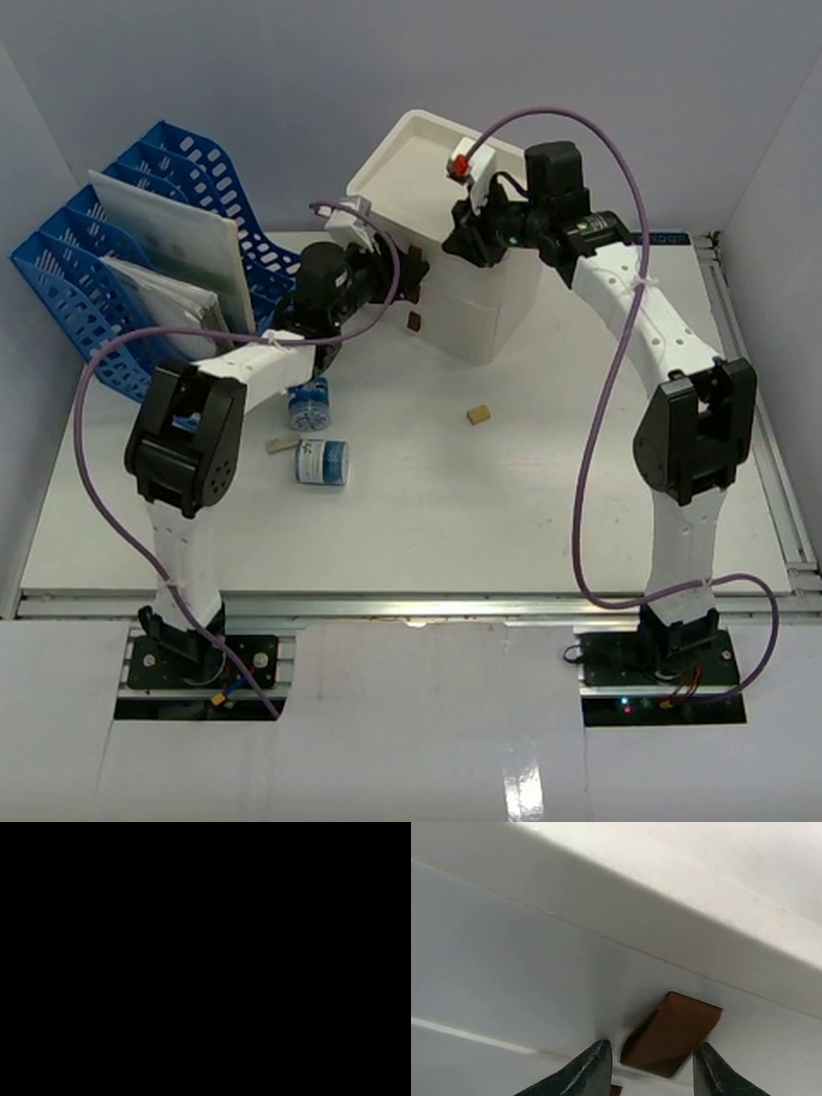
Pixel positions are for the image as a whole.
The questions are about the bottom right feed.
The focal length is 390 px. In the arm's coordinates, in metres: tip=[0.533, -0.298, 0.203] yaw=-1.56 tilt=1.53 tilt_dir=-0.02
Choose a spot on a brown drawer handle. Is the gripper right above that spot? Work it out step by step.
Brown drawer handle: at (670, 1034)
Going straight down, the gripper lands at: (651, 1050)
Error right in the image ≈ -0.004 m
Error up in the image ≈ -0.006 m (measured parallel to the ground, though from here the point appears above the landing spot)
Image right, in the arm's axes = (cos(yaw), sin(yaw)) = (cos(-1.56), sin(-1.56)) = (0.011, -1.000)
Image up, in the arm's axes = (-sin(yaw), cos(yaw)) = (1.000, 0.011)
Move = error right * image right + error up * image up = -0.004 * (0.011, -1.000) + (-0.006) * (1.000, 0.011) = (-0.006, 0.004) m
Goal = tip + move = (0.533, -0.298) + (-0.006, 0.004) = (0.527, -0.294) m
Length of the move = sqrt((-0.006)^2 + 0.004^2) = 0.007 m
Lined up (within 0.02 m)? 0.007 < 0.02, so yes
